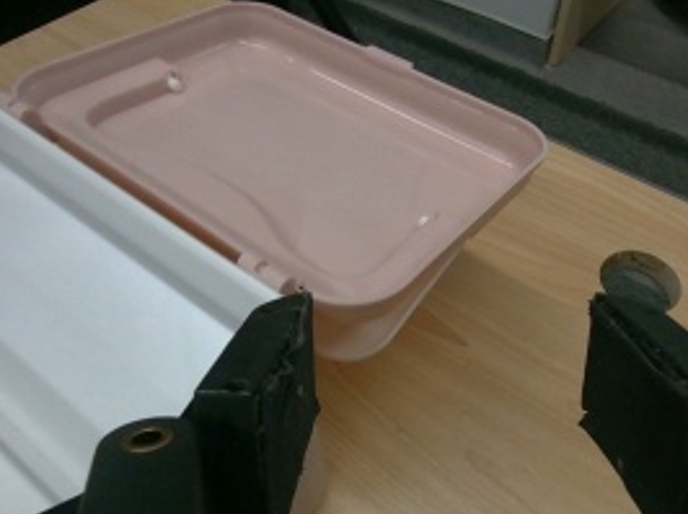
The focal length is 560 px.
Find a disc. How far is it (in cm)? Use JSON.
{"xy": [640, 275], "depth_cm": 35.4}
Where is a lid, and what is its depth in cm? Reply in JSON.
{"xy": [285, 145], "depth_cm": 28.2}
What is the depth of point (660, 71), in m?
1.464
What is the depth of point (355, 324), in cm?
19.9
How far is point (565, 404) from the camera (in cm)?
29.7
